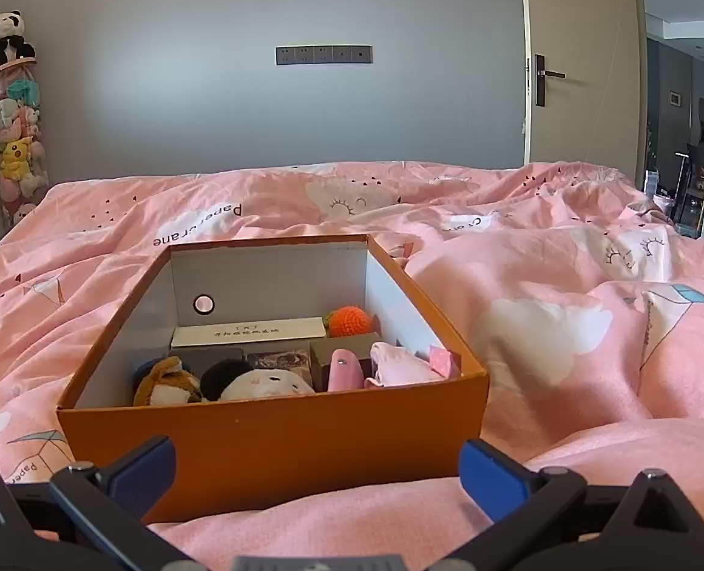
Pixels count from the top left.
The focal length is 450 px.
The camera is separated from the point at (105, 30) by 1.670 m.
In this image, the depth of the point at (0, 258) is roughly 0.683 m.
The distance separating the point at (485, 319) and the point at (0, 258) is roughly 0.845 m.
